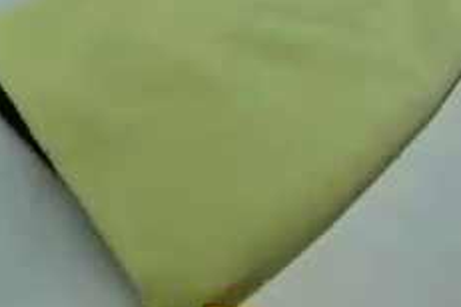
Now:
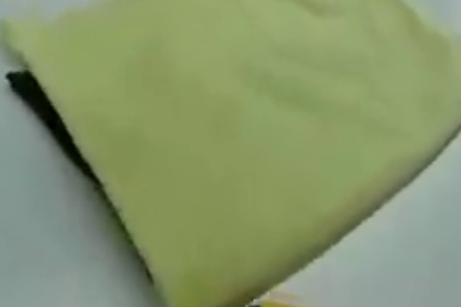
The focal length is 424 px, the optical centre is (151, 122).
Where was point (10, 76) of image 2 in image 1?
out of view
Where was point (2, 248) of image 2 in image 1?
out of view
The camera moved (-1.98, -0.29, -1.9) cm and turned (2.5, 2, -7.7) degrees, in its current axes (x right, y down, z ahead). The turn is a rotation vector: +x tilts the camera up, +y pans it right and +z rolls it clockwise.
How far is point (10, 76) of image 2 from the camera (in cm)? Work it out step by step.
Match in image 1: out of view, so can't triangulate
Estimated depth ≈ 22.9 cm
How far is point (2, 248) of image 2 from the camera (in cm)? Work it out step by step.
Match in image 1: out of view, so can't triangulate
Estimated depth ≈ 15.9 cm
